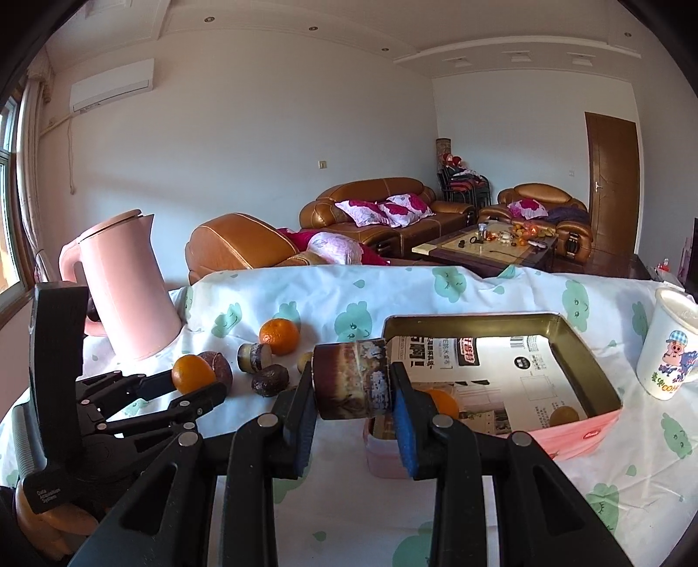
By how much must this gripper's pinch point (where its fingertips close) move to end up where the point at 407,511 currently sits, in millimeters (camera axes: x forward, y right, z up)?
(4, 35, -102)

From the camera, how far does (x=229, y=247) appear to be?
115.8 centimetres

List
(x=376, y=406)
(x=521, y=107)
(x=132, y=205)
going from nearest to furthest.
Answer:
(x=376, y=406)
(x=132, y=205)
(x=521, y=107)

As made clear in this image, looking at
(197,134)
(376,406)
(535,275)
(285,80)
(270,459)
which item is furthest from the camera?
(285,80)

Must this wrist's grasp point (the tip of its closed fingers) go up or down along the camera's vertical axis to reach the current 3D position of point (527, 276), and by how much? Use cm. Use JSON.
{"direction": "up", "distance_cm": 6.7}

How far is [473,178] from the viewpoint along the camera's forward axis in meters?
3.457

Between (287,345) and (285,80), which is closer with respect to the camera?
(287,345)

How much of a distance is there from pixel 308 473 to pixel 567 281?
354 millimetres

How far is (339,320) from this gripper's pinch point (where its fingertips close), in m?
0.194

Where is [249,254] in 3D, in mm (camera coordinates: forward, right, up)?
(1146, -466, 211)

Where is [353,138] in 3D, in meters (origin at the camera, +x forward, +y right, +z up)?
(2.842, 0.017, 1.973)

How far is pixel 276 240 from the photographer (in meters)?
1.232

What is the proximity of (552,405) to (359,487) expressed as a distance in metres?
0.183

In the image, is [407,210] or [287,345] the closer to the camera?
[287,345]

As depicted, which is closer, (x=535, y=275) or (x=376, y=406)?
(x=376, y=406)

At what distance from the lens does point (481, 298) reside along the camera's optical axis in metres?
0.280

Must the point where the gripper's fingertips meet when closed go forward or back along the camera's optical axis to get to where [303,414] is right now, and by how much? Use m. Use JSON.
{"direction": "back", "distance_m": 0.048}

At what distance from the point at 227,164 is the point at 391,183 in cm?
196.8

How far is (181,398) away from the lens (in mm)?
147

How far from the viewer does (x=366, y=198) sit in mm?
2798

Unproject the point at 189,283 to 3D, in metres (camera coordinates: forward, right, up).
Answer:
(2.075, -1.455, 0.150)

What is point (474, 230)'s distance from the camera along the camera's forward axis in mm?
1992

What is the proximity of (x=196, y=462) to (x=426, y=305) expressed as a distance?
0.282 meters

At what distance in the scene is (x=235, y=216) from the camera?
52.04 inches

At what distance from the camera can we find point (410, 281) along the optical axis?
1.041ft

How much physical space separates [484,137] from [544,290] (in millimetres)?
4490

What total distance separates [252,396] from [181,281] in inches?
90.10
